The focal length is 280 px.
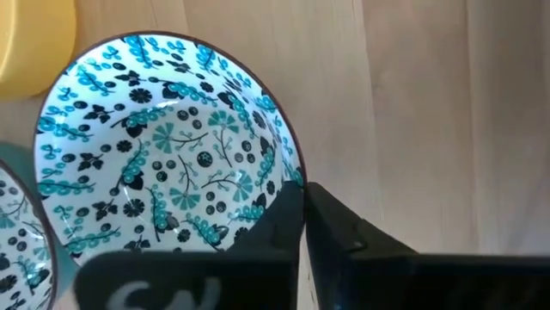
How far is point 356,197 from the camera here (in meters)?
0.163

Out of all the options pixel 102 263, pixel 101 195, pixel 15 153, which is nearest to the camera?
pixel 102 263

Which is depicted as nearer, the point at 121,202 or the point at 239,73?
the point at 239,73

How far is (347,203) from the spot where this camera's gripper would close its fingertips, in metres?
0.065

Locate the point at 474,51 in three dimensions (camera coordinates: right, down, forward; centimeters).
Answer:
(10.6, -5.3, 14.5)

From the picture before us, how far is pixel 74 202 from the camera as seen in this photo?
0.419 feet

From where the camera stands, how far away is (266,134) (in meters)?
0.127

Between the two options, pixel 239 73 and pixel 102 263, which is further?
pixel 239 73

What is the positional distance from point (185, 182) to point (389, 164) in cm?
11.6

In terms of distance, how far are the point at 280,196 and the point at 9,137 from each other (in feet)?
0.671

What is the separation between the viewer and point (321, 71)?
157 millimetres

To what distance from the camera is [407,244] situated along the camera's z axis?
0.163 metres

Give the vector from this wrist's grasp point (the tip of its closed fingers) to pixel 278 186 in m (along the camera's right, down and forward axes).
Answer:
(-0.008, -0.002, 0.019)

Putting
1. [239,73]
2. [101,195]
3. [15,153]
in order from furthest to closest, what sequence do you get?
[15,153]
[101,195]
[239,73]

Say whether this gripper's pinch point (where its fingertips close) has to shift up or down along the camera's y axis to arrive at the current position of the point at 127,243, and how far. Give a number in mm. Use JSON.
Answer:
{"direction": "down", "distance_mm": 28}

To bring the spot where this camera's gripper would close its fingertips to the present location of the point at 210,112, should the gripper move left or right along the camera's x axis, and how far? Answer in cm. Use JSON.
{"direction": "left", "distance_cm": 4.3}

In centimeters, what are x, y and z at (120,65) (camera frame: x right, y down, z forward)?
(-6.4, -3.6, 11.5)

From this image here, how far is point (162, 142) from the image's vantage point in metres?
0.147

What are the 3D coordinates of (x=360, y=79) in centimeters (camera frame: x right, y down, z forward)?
(4.9, -4.0, 15.5)

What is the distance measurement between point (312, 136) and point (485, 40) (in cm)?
10.4

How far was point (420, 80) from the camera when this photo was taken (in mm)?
151

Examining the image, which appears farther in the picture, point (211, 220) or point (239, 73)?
point (211, 220)

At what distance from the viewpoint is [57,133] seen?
0.398 feet

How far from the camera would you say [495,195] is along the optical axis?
154 mm

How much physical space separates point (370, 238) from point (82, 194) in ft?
0.435

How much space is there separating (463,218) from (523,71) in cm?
8.5
